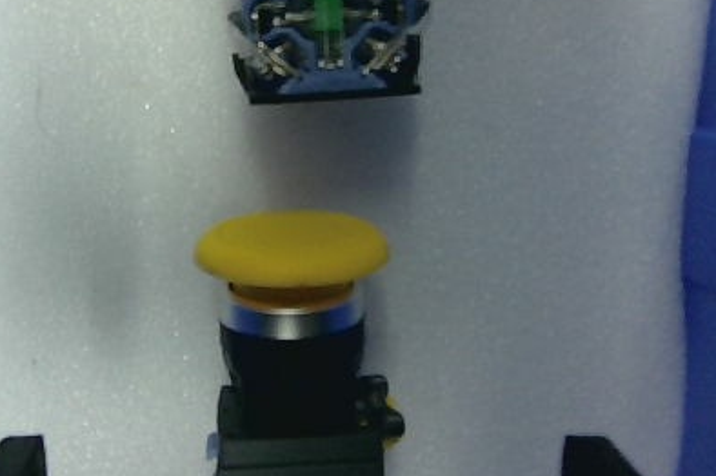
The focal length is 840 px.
**How far off is the yellow-capped button at x=280, y=247 from the hand's fingertips? Measure in mm. Tell me briefly.**
The fingertips are 39 millimeters from the yellow-capped button at x=280, y=247.

